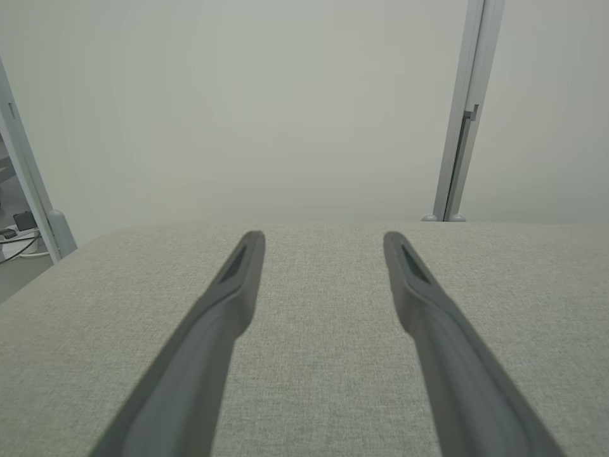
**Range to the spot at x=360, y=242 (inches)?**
It's roughly 15.8 in from the lens.

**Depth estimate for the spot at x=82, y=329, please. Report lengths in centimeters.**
About 29.5 cm.

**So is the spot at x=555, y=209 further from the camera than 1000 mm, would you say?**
no

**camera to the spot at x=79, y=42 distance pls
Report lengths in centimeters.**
It's about 65.9 cm away.

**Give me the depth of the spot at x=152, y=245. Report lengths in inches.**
Depth: 17.2 in.

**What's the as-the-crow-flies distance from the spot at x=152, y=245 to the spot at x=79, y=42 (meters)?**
approx 0.538 m

